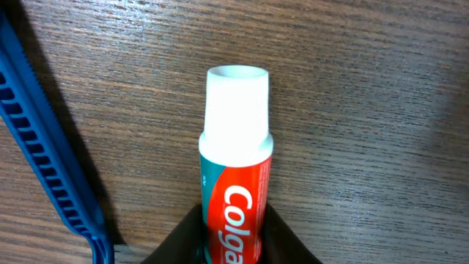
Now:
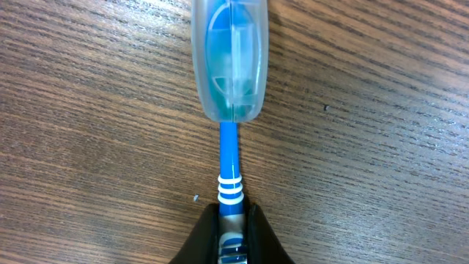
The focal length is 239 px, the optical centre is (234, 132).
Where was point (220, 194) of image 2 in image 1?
out of view
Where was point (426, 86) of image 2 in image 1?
out of view
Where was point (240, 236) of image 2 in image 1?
out of view
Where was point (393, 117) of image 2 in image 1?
out of view
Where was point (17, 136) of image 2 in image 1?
out of view
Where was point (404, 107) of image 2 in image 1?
out of view
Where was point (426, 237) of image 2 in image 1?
[103, 64]
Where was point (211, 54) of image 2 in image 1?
out of view
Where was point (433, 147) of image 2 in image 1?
out of view
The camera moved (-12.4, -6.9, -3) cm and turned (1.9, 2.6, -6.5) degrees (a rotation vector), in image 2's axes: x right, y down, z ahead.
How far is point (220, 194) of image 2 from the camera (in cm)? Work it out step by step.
Same point in image 1: out of view, so can't triangulate
Estimated depth: about 8.8 cm
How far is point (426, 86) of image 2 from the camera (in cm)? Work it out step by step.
Same point in image 1: out of view, so can't triangulate
Estimated depth: about 7.8 cm
